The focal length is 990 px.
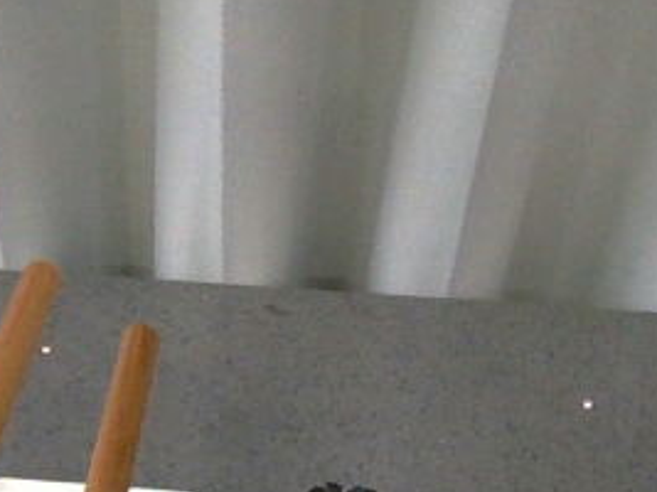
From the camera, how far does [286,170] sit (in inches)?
23.70

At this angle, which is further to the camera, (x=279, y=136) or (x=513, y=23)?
(x=279, y=136)

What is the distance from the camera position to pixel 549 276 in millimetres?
674

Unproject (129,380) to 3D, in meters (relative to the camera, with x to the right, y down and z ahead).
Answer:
(-0.075, 0.050, 0.362)

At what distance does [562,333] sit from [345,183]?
167 mm

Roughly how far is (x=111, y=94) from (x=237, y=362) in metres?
0.179

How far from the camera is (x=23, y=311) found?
0.340 metres

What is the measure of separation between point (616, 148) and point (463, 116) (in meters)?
0.120

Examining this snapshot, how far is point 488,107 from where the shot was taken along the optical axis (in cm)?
56.3

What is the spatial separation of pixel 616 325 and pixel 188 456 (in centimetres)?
30.3

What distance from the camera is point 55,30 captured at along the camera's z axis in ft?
1.837

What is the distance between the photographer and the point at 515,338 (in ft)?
2.044

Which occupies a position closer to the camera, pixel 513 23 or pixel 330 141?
pixel 513 23

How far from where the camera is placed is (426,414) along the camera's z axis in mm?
546

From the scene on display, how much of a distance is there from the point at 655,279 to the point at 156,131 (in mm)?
334

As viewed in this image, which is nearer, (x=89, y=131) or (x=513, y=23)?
(x=513, y=23)

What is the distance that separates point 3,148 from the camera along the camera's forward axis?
0.572 metres

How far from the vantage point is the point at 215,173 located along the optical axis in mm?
587

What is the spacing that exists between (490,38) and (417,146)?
78mm

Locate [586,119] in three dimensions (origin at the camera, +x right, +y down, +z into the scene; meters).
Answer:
(0.154, -0.075, 0.614)

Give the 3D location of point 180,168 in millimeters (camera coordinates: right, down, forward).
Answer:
(-90, -47, 595)
